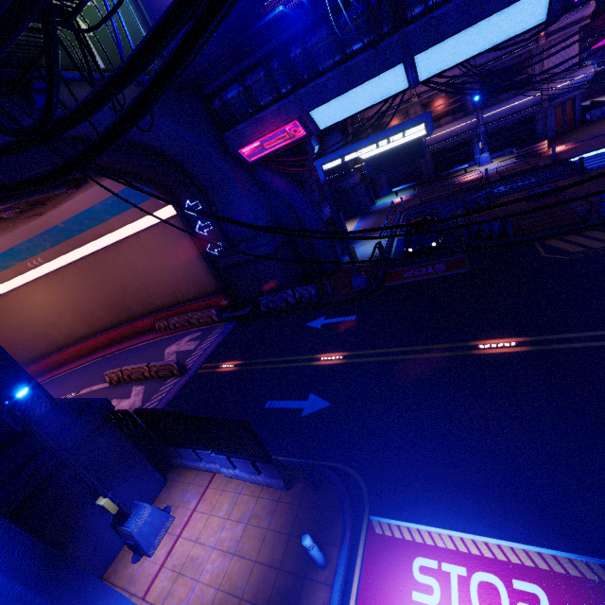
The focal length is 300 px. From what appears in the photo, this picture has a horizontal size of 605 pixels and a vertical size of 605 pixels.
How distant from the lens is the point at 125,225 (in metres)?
22.0

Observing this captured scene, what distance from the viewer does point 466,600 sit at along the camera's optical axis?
18.3 feet

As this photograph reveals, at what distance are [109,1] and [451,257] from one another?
1875cm

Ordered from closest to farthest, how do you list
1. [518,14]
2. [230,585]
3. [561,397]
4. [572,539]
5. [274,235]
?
1. [572,539]
2. [230,585]
3. [561,397]
4. [518,14]
5. [274,235]

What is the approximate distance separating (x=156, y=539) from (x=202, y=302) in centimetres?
1698

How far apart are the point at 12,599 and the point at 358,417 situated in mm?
8609

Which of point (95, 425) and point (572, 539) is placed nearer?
point (572, 539)

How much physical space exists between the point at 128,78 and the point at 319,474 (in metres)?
9.40

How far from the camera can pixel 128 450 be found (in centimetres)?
971

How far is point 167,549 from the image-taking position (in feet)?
27.9

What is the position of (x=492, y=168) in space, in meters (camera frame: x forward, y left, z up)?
(27.53, -17.25, 12.17)

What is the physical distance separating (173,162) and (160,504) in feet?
53.6

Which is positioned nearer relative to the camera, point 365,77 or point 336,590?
point 336,590

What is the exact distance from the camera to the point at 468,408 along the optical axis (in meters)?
8.79

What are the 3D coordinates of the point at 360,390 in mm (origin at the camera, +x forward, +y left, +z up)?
(11031, -2120, -3223)

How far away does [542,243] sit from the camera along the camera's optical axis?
572 inches

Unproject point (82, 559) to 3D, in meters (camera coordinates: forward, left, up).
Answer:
(8.26, 6.00, -7.01)

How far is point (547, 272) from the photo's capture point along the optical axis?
494 inches

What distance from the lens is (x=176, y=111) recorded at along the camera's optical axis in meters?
14.4

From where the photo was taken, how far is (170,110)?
46.3 ft

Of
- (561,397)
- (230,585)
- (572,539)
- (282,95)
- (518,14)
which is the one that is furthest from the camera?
(282,95)

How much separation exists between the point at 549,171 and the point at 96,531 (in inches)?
1248

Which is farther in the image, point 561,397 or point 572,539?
point 561,397
